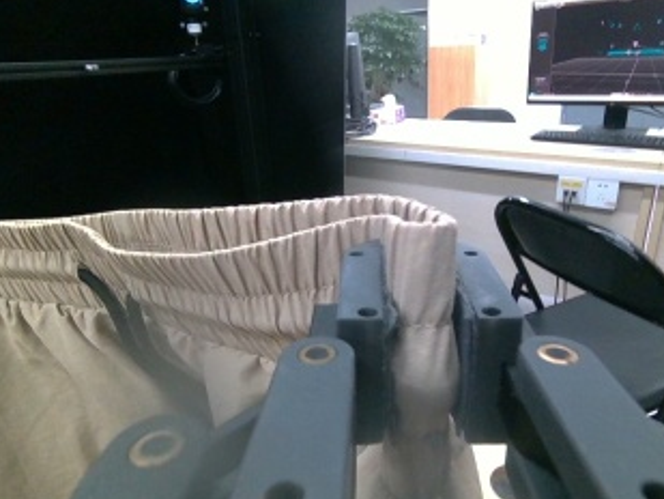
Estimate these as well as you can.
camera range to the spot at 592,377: 6 cm
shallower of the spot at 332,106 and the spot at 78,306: the spot at 78,306
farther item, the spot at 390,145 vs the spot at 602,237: the spot at 390,145
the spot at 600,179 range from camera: 132 cm
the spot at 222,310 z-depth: 18 cm
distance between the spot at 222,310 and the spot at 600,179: 143 cm
